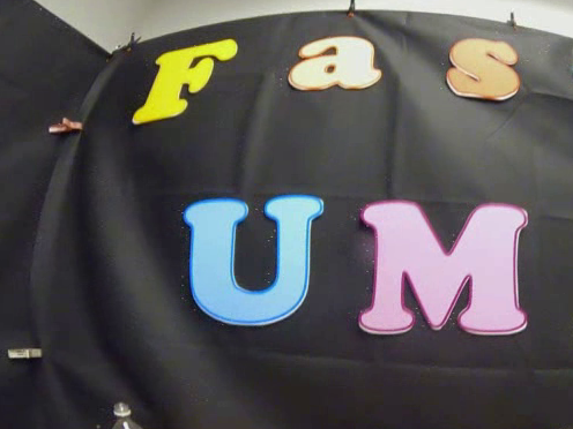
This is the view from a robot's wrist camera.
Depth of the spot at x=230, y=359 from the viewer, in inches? 30.6
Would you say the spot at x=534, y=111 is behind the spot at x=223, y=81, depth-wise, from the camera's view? no
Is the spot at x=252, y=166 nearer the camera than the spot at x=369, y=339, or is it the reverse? spot at x=369, y=339
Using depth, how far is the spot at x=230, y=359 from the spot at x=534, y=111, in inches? 40.3
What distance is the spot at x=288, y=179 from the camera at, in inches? 34.9
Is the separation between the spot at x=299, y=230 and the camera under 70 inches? yes
